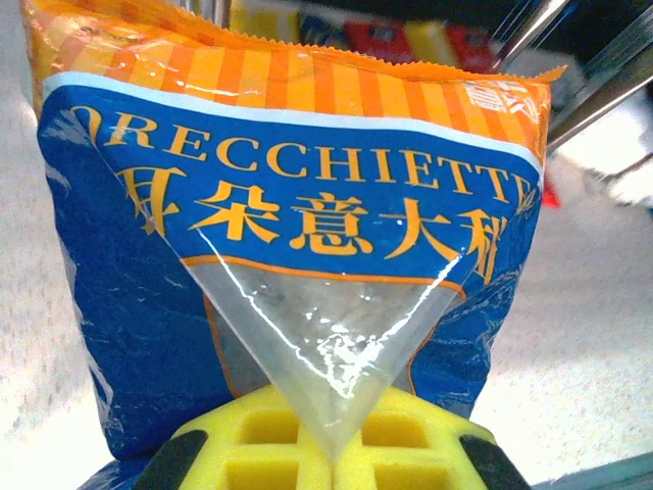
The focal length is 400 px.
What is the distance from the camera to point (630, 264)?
61.6 cm

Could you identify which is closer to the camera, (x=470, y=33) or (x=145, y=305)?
(x=145, y=305)

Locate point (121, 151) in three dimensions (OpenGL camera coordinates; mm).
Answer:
(-40, 18, -78)

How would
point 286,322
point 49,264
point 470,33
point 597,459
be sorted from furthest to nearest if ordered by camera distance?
point 470,33 > point 597,459 > point 49,264 > point 286,322

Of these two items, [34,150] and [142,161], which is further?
[34,150]

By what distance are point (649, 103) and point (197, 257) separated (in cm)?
78.6

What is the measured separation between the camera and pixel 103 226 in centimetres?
8.2

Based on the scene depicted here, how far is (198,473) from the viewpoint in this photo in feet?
0.173

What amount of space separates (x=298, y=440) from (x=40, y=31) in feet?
0.337

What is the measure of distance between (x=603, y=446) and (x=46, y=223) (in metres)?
0.667

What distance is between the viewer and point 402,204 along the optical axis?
83 millimetres

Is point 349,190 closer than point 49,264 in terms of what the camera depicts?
Yes

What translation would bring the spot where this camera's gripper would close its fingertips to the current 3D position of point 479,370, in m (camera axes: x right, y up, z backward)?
(0.041, -0.001, -0.016)

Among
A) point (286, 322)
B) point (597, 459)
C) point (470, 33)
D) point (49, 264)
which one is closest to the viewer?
point (286, 322)

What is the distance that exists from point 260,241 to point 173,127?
33mm

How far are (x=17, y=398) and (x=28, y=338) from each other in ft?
0.161

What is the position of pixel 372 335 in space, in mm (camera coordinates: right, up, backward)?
(8, -15, -68)

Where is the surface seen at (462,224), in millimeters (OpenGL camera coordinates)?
(28, 4, -82)

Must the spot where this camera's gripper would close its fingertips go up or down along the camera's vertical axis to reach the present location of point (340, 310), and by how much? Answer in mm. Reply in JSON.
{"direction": "up", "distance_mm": 23}

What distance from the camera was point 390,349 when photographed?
6.8cm

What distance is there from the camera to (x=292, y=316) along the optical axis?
67mm

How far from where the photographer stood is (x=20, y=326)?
13.56 inches

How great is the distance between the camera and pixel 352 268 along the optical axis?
0.073 metres

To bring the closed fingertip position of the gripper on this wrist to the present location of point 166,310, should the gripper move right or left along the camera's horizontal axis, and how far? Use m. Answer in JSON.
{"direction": "left", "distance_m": 0.035}

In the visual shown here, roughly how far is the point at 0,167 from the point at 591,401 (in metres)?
0.718

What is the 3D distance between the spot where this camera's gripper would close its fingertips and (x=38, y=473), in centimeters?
34.7

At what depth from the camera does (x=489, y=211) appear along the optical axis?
0.086m
